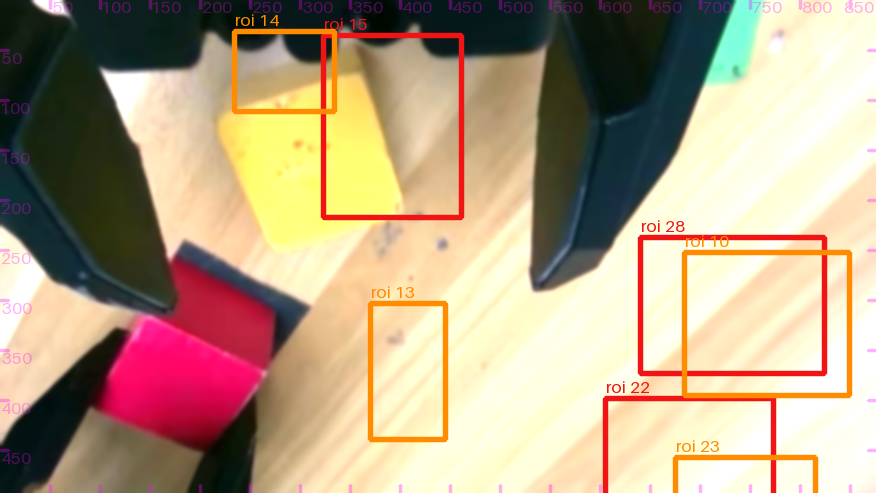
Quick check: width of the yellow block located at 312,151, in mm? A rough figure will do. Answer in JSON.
{"answer_mm": 39}
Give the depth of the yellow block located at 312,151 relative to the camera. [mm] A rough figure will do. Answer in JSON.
{"answer_mm": 162}
